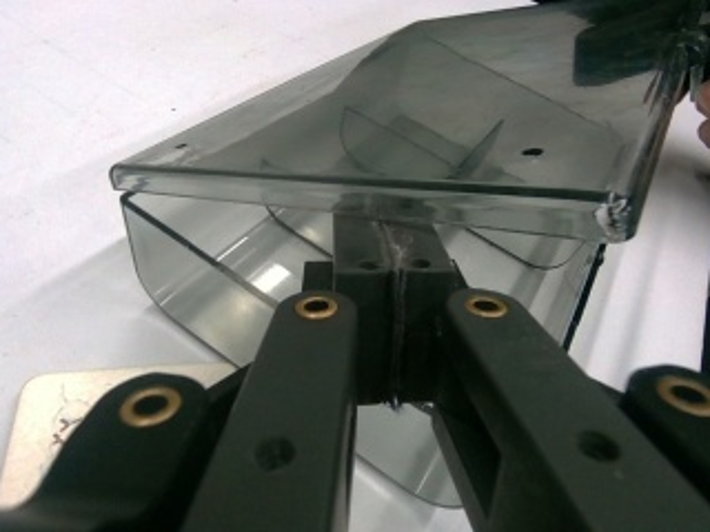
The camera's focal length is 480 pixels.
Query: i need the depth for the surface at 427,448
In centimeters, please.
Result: 15.0 cm.
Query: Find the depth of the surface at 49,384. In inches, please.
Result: Maybe 5.2 in.
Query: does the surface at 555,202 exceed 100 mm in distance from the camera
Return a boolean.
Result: False
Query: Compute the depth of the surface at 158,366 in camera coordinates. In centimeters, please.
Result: Roughly 14.6 cm.
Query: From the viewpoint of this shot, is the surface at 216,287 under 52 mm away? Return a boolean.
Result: False
